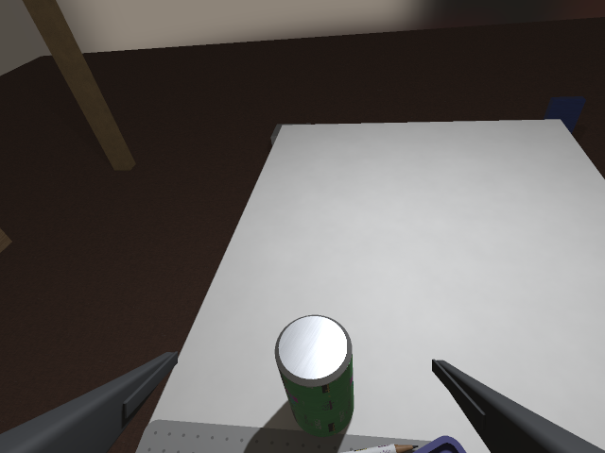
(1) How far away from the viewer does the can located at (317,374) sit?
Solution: roughly 287 millimeters
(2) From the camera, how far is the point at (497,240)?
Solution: roughly 535 millimeters
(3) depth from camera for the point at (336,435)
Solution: roughly 364 millimeters
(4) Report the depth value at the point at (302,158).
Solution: roughly 765 millimeters
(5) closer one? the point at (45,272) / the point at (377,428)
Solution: the point at (377,428)
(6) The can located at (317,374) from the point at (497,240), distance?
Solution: roughly 384 millimeters
